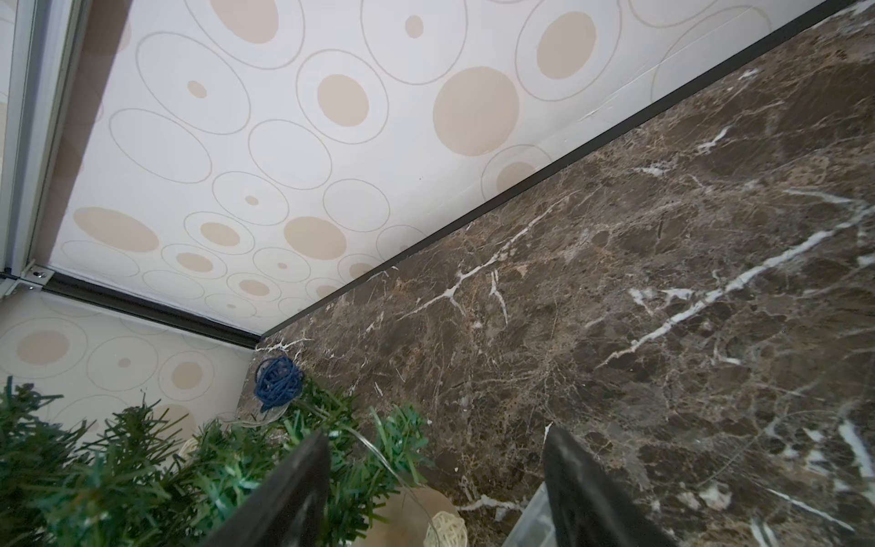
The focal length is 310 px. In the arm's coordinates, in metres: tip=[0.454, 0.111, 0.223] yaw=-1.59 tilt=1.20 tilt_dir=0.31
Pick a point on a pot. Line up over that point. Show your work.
Pot: pixel (416, 517)
Where the gripper would land: (615, 481)
Gap right in the image ≈ -0.153 m
Gap up in the image ≈ -0.024 m
Image right, in the arm's axes = (cos(yaw), sin(yaw)) = (cos(-1.59), sin(-1.59)) = (-0.019, -1.000)
Image up, in the arm's axes = (-sin(yaw), cos(yaw)) = (1.000, -0.019)
Move = gap right × image right + gap up × image up = -0.153 × (-0.019, -1.000) + (-0.024) × (1.000, -0.019) = (-0.021, 0.153) m
New position = tip + move = (0.454, 0.111) + (-0.021, 0.153) = (0.433, 0.264) m
Length of the move = √((-0.021)² + 0.153²) = 0.154 m
Lined up before the move (within 0.02 m)? 0.154 ≥ 0.02, so no
